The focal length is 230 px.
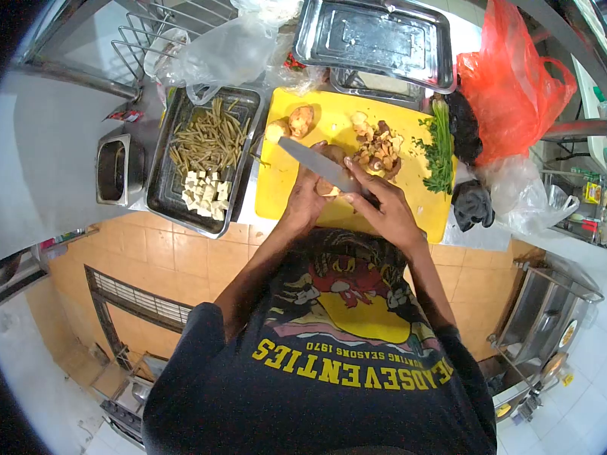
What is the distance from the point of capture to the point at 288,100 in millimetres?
454

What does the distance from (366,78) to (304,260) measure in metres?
0.422

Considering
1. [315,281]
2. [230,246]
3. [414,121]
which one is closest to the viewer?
[315,281]

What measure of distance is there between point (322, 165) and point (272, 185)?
205 mm

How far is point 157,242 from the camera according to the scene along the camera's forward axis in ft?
4.842

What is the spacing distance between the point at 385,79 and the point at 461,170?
29.2 centimetres

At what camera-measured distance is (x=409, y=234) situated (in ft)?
1.066

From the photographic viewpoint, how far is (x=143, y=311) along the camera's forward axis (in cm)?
174.2

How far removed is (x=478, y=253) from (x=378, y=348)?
1.587 meters

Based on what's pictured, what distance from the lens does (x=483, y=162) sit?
0.404 meters

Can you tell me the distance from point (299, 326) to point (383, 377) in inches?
4.33

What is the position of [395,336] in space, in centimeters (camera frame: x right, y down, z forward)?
(10.9, 13.4, 24.6)

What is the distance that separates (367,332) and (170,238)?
1658 millimetres

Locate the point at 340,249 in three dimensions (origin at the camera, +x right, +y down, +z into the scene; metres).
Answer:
(0.066, 0.040, 0.413)

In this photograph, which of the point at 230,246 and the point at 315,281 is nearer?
the point at 315,281

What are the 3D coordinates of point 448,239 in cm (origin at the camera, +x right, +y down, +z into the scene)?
(36.3, 3.1, 50.6)

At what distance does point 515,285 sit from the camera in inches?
51.76

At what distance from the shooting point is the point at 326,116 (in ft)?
1.497

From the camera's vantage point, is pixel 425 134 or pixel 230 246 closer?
pixel 425 134

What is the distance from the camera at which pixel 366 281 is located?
345mm

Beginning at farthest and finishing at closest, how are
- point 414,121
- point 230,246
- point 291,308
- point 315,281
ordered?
point 230,246
point 414,121
point 315,281
point 291,308

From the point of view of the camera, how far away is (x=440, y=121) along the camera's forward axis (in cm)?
41.8

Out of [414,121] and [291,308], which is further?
[414,121]
